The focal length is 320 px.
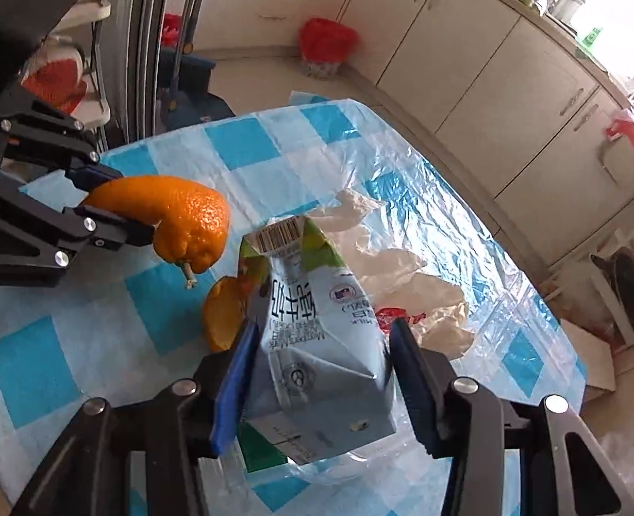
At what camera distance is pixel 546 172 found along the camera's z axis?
0.911 metres

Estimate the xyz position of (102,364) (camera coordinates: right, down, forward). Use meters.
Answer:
(-0.117, 0.058, 0.137)

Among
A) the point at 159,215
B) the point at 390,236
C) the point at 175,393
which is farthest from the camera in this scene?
the point at 390,236

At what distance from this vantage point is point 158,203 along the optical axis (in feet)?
0.491

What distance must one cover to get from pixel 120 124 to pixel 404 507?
32.93 inches

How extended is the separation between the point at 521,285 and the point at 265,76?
49.00 inches

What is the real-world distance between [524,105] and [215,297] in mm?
1212

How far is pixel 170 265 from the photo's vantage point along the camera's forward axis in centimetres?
18.4

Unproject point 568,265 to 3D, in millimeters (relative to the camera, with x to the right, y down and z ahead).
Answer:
(911, 34, 889)

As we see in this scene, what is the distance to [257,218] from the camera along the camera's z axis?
0.746 feet

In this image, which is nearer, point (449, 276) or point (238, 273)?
point (238, 273)

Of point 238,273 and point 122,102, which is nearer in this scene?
point 238,273

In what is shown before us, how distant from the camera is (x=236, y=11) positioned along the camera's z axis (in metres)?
0.920

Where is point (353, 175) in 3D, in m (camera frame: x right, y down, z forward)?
(0.034, -0.077, 0.291)

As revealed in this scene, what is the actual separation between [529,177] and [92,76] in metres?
1.323

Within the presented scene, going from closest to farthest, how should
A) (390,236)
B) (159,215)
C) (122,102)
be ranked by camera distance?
(159,215)
(390,236)
(122,102)

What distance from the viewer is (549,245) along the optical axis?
3.286 ft

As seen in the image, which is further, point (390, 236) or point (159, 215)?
point (390, 236)

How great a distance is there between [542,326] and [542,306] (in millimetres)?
30

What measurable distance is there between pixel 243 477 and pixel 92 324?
0.118 m

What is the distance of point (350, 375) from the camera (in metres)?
0.079

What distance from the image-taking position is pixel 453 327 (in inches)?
4.85

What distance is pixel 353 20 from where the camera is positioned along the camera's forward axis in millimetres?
1190
